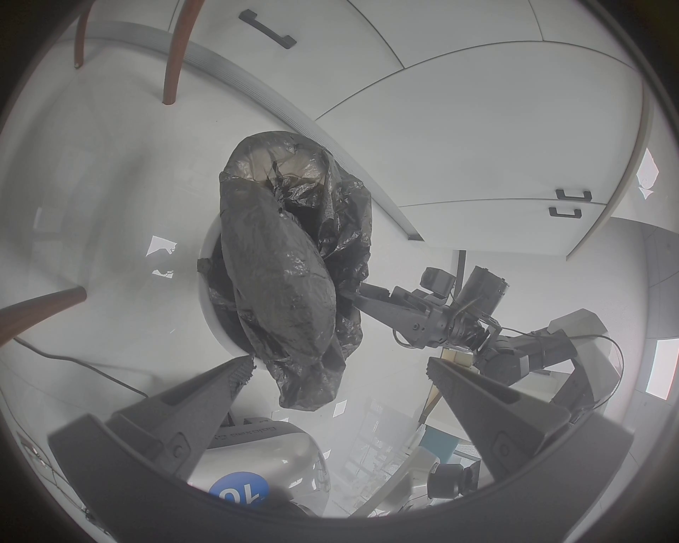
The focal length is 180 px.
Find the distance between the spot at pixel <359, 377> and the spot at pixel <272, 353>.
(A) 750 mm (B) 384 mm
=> A
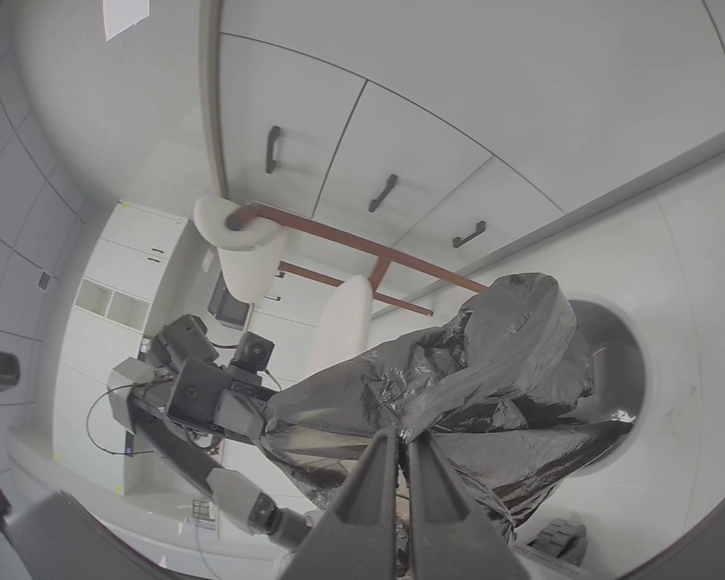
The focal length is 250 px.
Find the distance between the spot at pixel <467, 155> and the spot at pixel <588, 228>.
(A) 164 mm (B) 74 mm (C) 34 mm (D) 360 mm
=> D
